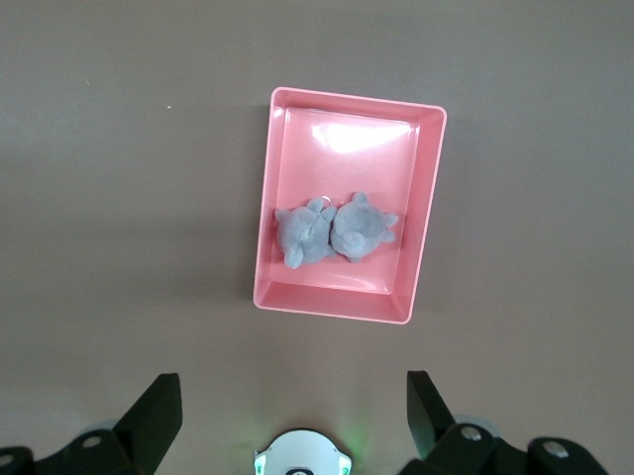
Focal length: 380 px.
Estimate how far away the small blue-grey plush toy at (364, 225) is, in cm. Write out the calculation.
Physical span ≈ 8.8 cm
Edge pixels: (344, 255), (377, 209)
Apparent span = √((377 − 344)² + (255 − 209)²) = 57 px
Distance = focal length × physical span ÷ apparent span = 380 × 8.8 ÷ 57 = 58.7 cm
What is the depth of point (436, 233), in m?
0.65
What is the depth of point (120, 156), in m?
0.63
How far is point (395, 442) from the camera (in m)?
0.74
